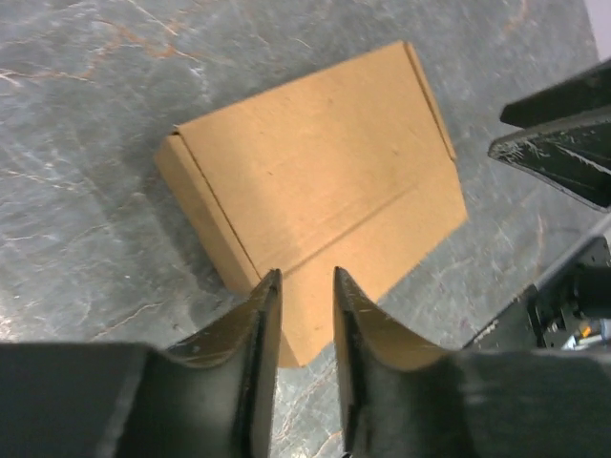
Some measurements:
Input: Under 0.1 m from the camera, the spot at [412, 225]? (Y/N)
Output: N
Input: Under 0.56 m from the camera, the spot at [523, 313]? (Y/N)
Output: Y
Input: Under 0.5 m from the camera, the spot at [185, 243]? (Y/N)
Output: Y
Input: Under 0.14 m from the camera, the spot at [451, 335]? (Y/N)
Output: N
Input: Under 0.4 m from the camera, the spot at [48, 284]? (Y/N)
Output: Y
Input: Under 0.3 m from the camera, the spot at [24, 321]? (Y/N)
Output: Y
